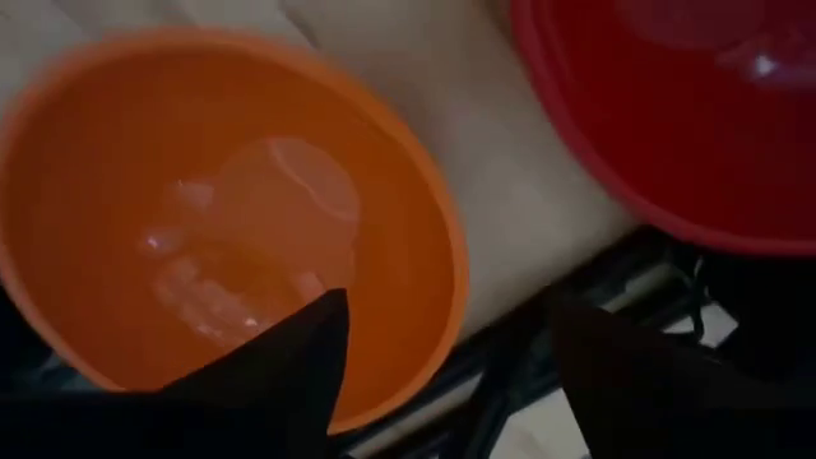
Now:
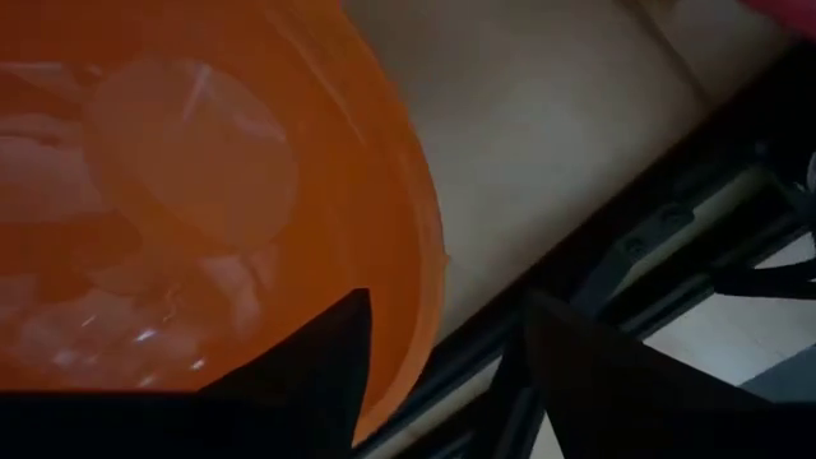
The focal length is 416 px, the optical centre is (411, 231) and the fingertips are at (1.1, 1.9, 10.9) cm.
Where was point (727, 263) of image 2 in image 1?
[647, 325]
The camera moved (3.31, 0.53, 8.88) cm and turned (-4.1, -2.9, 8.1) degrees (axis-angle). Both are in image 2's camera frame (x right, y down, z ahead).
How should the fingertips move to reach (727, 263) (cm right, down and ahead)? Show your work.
In image 1: (647, 325)
Lens distortion: small
With the camera's turn undone = (647, 325) rotated by (4.1, 2.9, -8.1) degrees = (682, 261)
Disparity in x = 682 - 727 = -45 px
Pixels from centre = 682 - 411 = 271 px
Depth = (focal length × move right - pixels from centre × move ahead) / disparity = (416 × 3.31 - 271 × 8.88) / (-45) = (1376.96 - 2406.48) / (-45) = -1029.52 / (-45) = 22.9 cm
Right of the camera ≈ 17.7 cm
Down from the camera ≈ 1.8 cm
From the fingertips = (right, down, depth) - fingertips = (17.7, 1.8, 22.9) - (1.1, 1.9, 10.9) = (16.6, -0.1, 12.0) cm
Between the fingers? no
